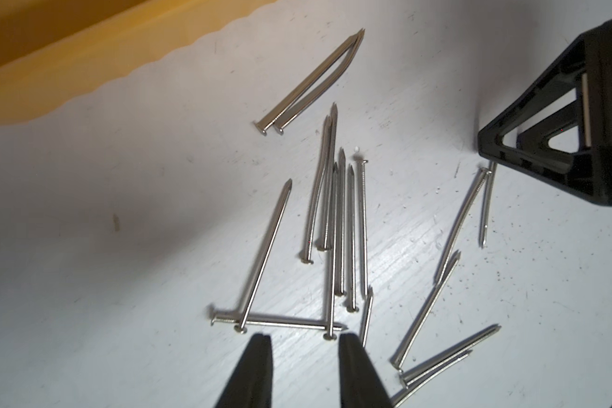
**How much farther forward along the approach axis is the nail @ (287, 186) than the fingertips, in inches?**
approximately 3.3 in

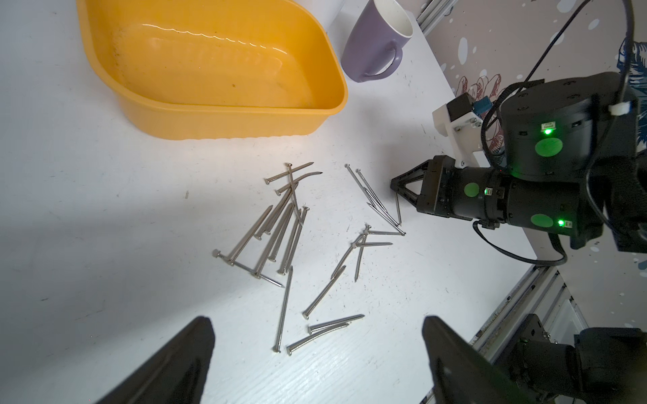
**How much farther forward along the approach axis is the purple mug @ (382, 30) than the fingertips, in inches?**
approximately 13.2 in

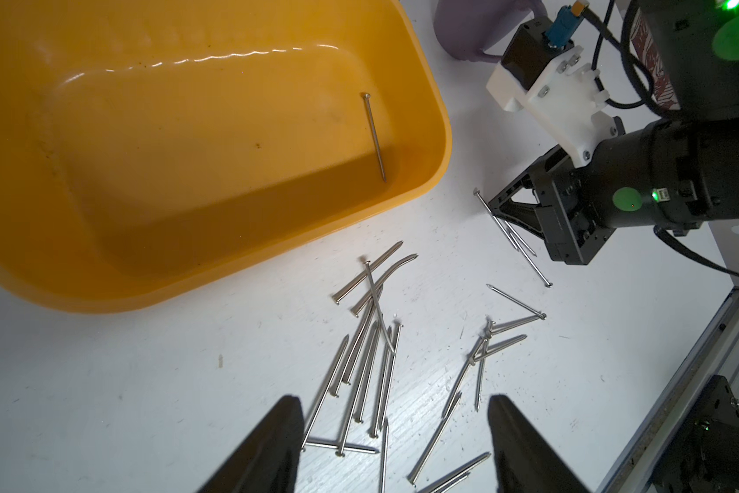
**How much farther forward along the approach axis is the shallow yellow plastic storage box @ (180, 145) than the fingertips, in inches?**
approximately 5.6 in

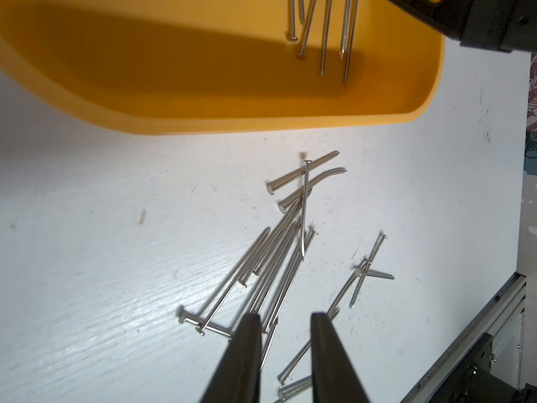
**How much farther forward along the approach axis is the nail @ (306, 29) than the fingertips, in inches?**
approximately 6.4 in

